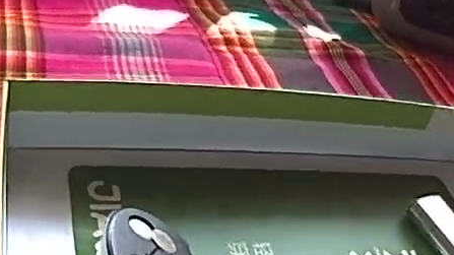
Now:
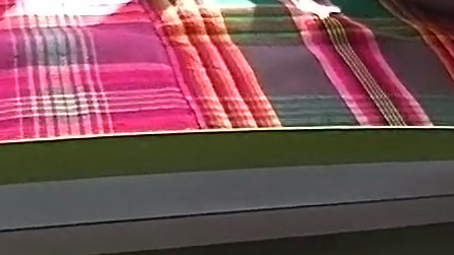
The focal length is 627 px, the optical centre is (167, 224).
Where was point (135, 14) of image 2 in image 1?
[187, 29]
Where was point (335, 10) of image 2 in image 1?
[336, 37]
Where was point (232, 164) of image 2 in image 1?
[261, 113]
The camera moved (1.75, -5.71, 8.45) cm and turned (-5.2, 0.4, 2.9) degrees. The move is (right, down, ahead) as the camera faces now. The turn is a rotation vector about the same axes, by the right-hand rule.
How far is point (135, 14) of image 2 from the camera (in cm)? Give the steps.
In image 1: (187, 29)
Lens distortion: too large to triangulate
Estimated depth ≈ 27.2 cm
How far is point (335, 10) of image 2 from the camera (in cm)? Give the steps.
In image 1: (336, 37)
Lens distortion: too large to triangulate
Estimated depth ≈ 30.9 cm
